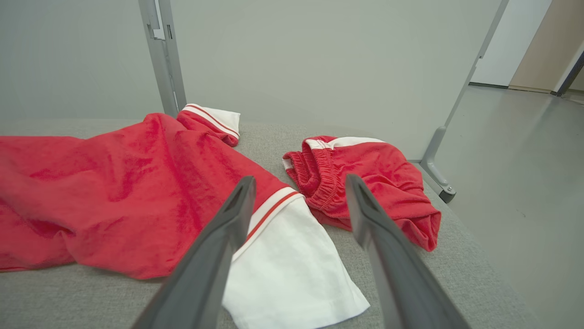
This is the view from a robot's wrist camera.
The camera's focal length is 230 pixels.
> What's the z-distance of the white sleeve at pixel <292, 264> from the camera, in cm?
About 19.3 centimetres.
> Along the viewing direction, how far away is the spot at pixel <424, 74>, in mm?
About 750 millimetres.
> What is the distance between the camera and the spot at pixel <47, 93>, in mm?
About 645 millimetres.
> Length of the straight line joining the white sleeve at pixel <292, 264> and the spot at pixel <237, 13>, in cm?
About 66.5 centimetres.
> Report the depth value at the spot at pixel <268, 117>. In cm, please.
About 78.9 centimetres.
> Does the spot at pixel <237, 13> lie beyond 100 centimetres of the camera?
No.
